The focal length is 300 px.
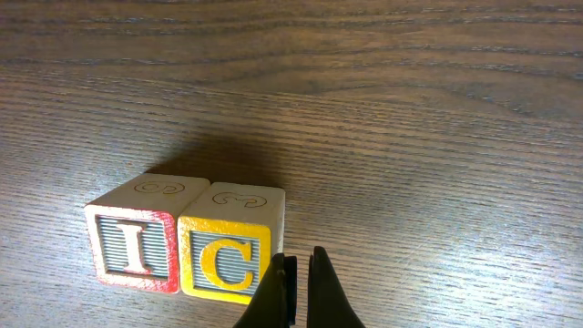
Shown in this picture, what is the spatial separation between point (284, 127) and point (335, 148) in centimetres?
2.0

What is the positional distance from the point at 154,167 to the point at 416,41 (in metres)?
0.107

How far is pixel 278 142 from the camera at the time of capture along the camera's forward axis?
0.361 feet

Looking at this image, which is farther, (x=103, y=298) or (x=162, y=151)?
(x=103, y=298)

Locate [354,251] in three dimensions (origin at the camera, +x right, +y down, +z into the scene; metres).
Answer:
(0.025, 0.035, 0.120)

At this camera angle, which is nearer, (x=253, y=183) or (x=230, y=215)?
(x=230, y=215)

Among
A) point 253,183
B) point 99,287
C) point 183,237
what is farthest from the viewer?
point 99,287

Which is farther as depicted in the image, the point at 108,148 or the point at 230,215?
the point at 108,148

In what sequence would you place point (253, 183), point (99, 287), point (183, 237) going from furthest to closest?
point (99, 287), point (253, 183), point (183, 237)

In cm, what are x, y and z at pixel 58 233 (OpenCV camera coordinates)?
(-10.7, 3.2, 13.5)

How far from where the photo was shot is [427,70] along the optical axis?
97mm

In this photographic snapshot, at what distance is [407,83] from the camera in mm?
99

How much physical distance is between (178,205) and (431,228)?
0.303 ft

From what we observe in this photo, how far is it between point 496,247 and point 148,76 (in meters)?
0.146

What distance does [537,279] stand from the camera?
0.114 m

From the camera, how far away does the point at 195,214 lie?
0.303ft

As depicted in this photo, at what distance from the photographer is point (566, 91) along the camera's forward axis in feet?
0.308

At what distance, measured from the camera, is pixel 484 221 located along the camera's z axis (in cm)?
11.0

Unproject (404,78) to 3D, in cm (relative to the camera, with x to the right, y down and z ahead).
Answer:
(3.7, -2.9, 9.9)

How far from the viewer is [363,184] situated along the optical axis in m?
0.111

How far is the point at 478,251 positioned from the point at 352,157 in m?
0.062

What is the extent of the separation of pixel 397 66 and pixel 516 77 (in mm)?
38

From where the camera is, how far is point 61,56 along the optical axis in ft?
0.362
